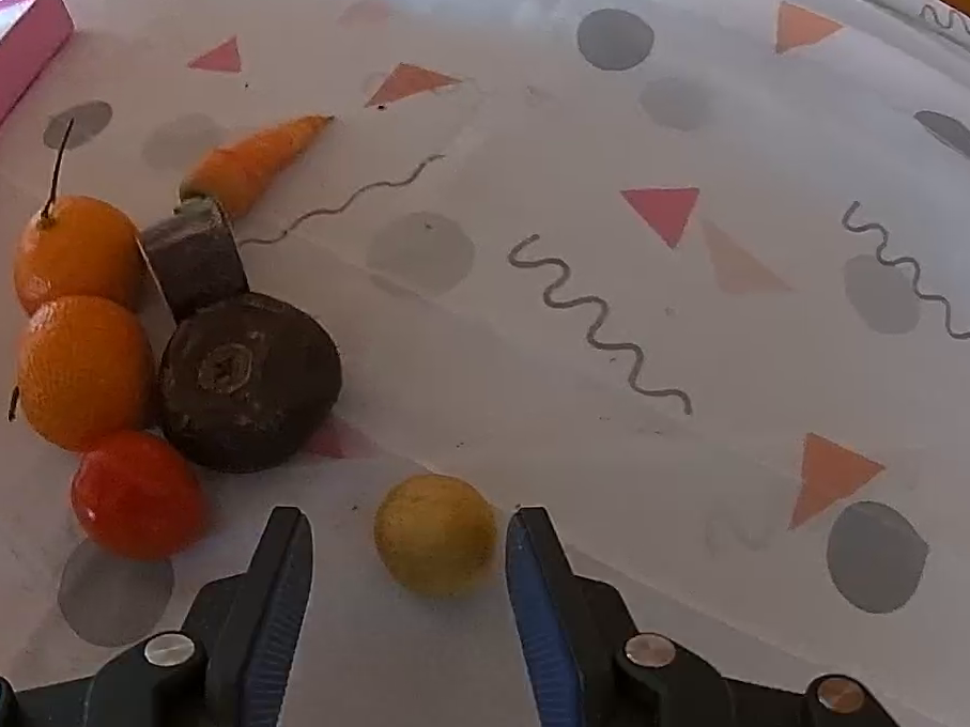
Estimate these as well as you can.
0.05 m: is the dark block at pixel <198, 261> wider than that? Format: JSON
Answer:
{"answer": false}
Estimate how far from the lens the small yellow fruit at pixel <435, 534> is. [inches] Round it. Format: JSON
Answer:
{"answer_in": 5}
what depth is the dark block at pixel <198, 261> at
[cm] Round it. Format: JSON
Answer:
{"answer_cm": 16}
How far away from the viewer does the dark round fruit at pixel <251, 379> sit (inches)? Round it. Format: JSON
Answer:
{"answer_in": 6}
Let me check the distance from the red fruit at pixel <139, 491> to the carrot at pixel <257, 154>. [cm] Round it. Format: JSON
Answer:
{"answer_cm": 12}
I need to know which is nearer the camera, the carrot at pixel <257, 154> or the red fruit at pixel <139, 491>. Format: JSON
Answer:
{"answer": "red fruit"}
